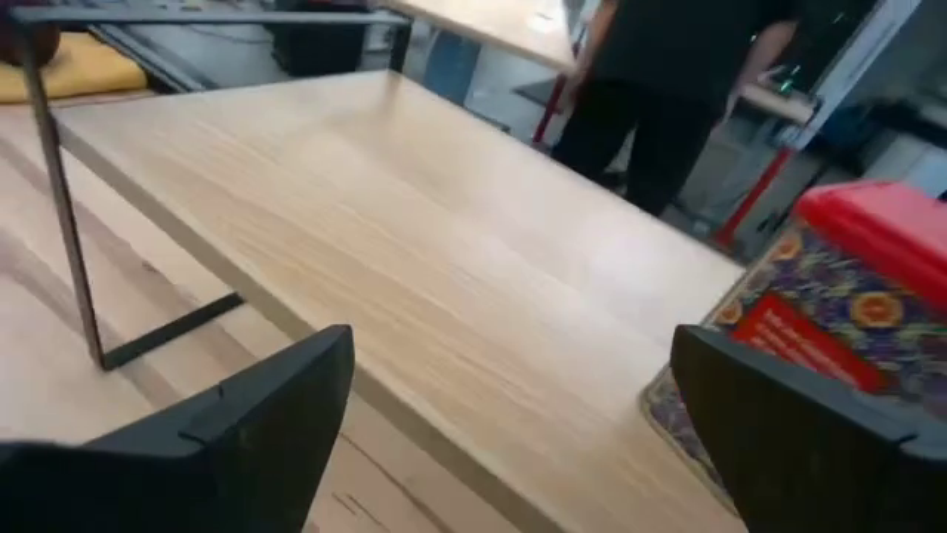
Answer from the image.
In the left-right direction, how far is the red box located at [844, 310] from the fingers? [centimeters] 7.1 centimeters to the right
